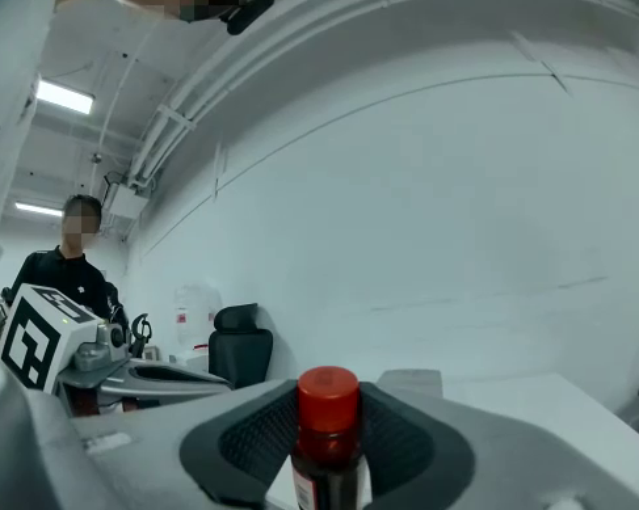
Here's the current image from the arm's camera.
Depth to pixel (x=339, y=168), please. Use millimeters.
~987 millimeters
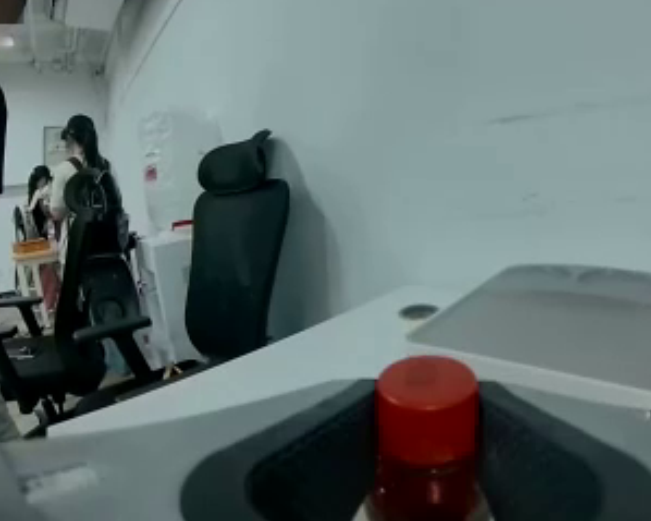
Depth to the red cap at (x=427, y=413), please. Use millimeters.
~91 millimeters
